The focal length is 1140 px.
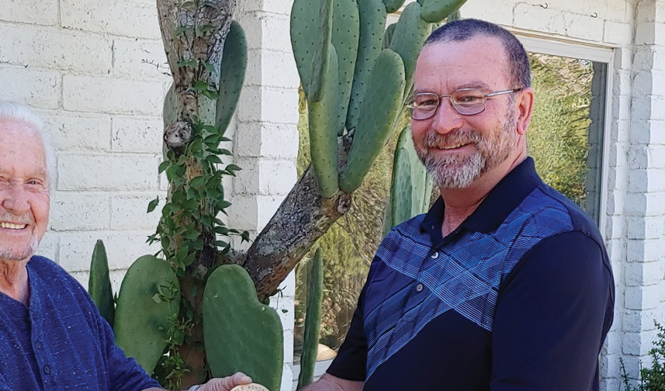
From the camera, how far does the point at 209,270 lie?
3.24 metres

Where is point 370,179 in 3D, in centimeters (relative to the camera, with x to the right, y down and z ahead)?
(18, -7, 540)

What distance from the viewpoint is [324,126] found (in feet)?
10.1

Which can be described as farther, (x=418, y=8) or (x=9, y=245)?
(x=418, y=8)

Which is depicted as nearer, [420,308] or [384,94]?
[420,308]

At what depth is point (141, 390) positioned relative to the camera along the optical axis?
2.67m

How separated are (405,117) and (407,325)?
9.31 feet

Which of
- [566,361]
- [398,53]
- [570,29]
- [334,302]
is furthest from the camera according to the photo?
[570,29]

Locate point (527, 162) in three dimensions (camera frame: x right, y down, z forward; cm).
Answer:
(45, -8, 260)

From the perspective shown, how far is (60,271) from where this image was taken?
262 centimetres

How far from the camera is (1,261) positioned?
7.72 ft

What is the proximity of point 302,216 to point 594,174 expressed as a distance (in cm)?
403

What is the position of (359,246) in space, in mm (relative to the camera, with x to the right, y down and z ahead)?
(129, 241, 5395)

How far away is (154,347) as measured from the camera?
3182mm

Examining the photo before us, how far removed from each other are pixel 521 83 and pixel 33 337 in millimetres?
1178

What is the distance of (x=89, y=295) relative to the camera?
302 centimetres

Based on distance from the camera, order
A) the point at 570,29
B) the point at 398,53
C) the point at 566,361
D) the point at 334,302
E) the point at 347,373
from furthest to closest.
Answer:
the point at 570,29
the point at 334,302
the point at 398,53
the point at 347,373
the point at 566,361

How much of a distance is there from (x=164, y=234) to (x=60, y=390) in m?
0.87

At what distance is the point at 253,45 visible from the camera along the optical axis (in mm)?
4429

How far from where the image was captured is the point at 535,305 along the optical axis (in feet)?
7.47

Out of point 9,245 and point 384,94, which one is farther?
point 384,94

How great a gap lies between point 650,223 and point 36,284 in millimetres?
4986

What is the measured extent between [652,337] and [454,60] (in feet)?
15.6
